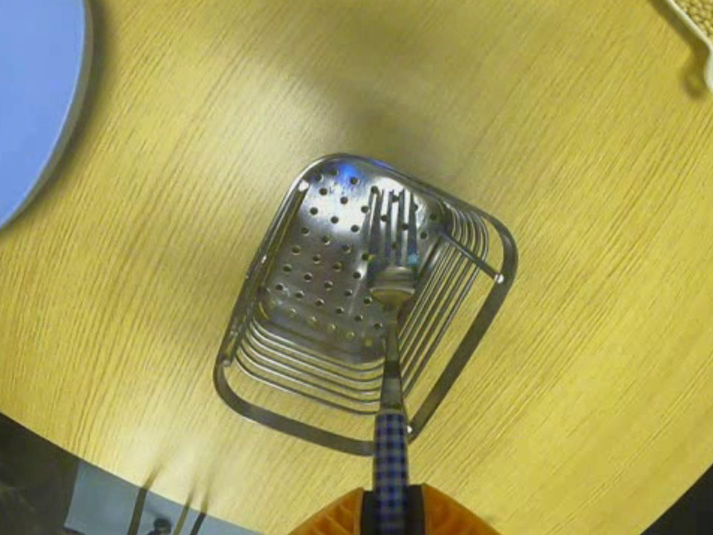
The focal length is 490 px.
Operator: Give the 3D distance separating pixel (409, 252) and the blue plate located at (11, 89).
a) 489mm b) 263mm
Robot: b)
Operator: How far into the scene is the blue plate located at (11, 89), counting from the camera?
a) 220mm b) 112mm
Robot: a)
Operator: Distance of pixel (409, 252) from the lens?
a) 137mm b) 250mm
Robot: b)
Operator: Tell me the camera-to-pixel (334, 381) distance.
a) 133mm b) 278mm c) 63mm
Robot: b)
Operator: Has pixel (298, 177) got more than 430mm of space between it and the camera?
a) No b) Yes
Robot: a)
